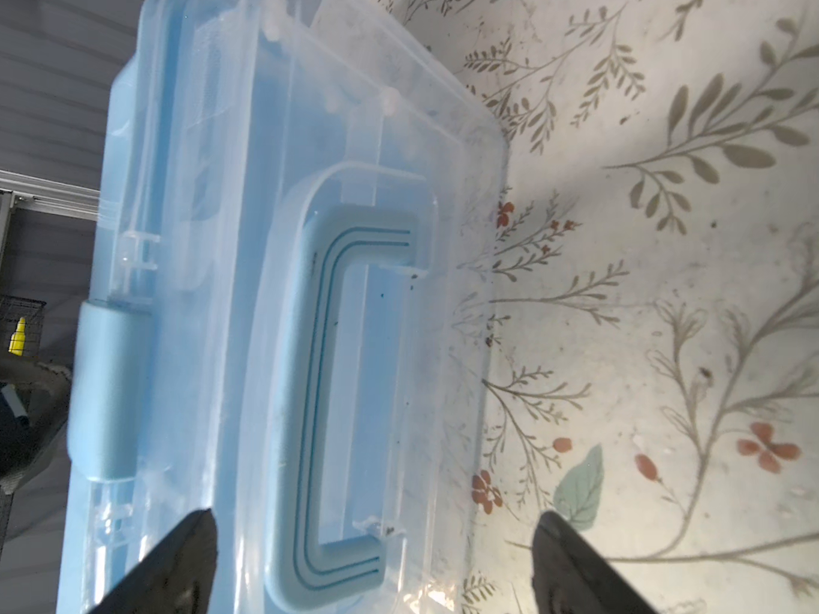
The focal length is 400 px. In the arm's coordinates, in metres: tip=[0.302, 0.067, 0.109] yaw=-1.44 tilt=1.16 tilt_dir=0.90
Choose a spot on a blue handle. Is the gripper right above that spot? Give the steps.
Blue handle: at (316, 574)
Where the gripper would land: (601, 490)
Error right in the image ~ -0.033 m
Error up in the image ~ -0.017 m
Image right, in the arm's axes = (cos(yaw), sin(yaw)) = (cos(-1.44), sin(-1.44)) = (0.130, -0.991)
Image up, in the arm's axes = (-sin(yaw), cos(yaw)) = (0.991, 0.130)
Move = error right * image right + error up * image up = -0.033 * (0.130, -0.991) + (-0.017) * (0.991, 0.130) = (-0.021, 0.030) m
Goal = tip + move = (0.302, 0.067) + (-0.021, 0.030) = (0.281, 0.097) m
Distance to move = sqrt((-0.021)**2 + 0.030**2) = 0.037 m
Lined up (within 0.02 m)? 0.037 >= 0.02, so no
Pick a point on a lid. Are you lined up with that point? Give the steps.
Lid: at (280, 354)
Where the gripper would land: (601, 490)
Error right in the image ~ -0.020 m
Error up in the image ~ 0.041 m
Image right, in the arm's axes = (cos(yaw), sin(yaw)) = (cos(-1.44), sin(-1.44)) = (0.130, -0.991)
Image up, in the arm's axes = (-sin(yaw), cos(yaw)) = (0.991, 0.130)
Move = error right * image right + error up * image up = -0.020 * (0.130, -0.991) + 0.041 * (0.991, 0.130) = (0.038, 0.025) m
Goal = tip + move = (0.302, 0.067) + (0.038, 0.025) = (0.340, 0.092) m
Distance to move = sqrt(0.038**2 + 0.025**2) = 0.045 m
Lined up (within 0.02 m)? 0.045 >= 0.02, so no
